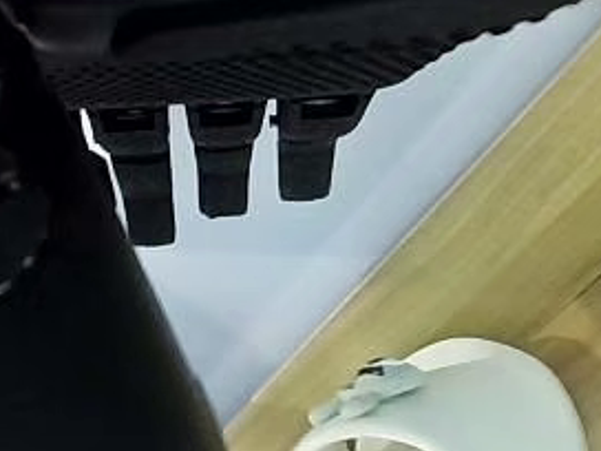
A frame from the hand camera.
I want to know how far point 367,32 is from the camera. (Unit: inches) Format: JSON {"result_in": 2.6}
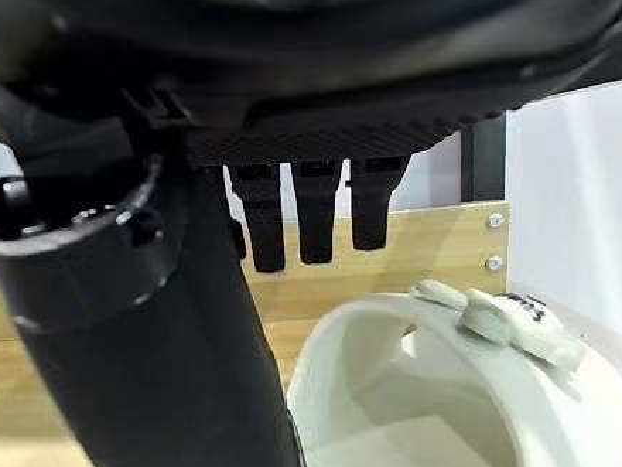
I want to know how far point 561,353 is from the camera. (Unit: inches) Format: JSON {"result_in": 4.6}
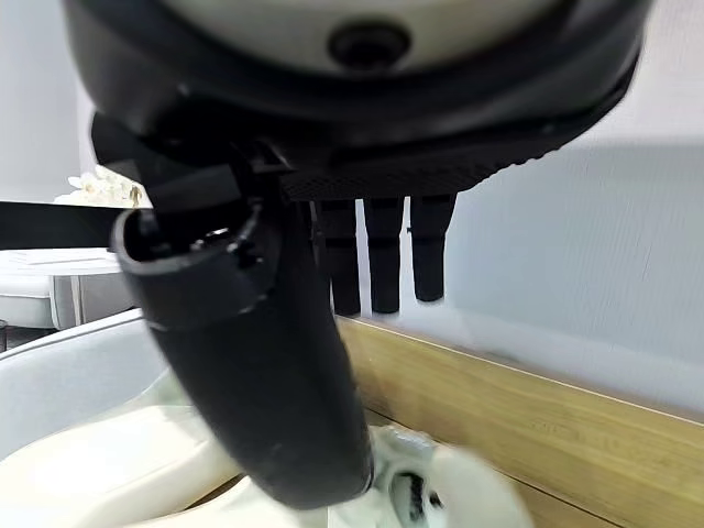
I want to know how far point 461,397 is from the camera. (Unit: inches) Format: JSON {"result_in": 9.0}
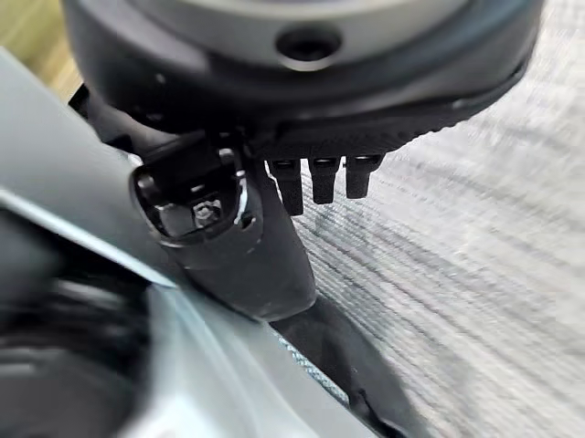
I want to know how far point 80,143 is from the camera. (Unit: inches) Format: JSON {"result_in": 3.2}
